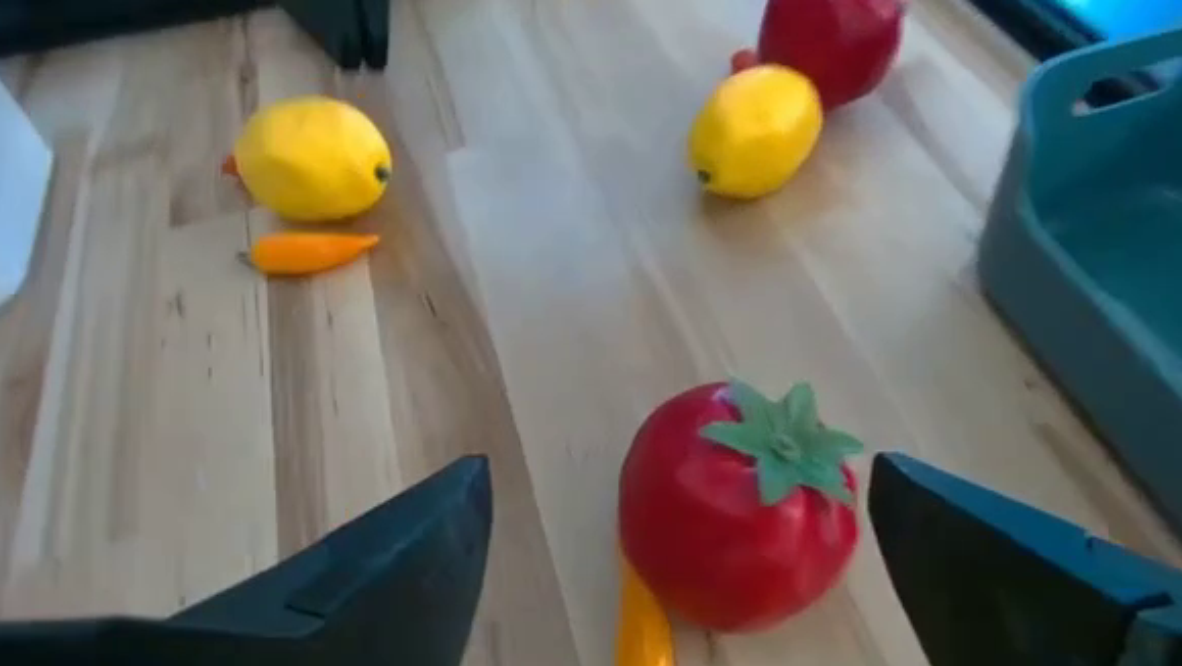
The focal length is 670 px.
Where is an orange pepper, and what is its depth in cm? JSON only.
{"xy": [639, 644], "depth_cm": 19.6}
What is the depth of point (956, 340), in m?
0.261
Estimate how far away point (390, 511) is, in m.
0.080
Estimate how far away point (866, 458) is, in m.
0.236
